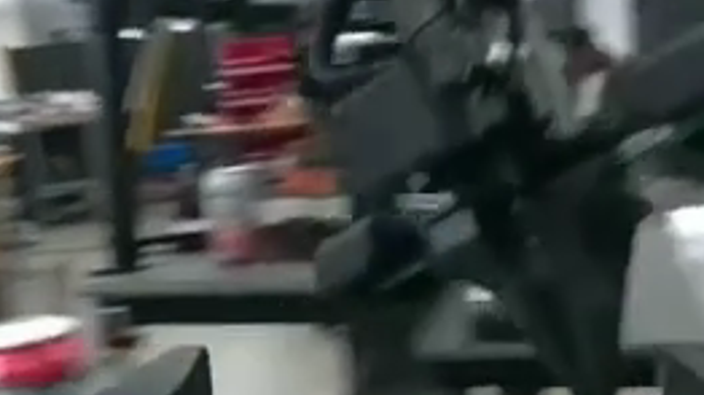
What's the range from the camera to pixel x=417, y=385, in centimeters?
about 66.4 centimeters

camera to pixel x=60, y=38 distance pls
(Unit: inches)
about 214.6 inches

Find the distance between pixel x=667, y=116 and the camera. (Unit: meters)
about 0.279 meters

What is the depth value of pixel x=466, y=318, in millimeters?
about 1041 millimeters

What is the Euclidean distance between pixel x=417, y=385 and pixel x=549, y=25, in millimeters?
about 387 millimeters

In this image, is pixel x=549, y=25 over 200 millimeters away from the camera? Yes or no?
yes

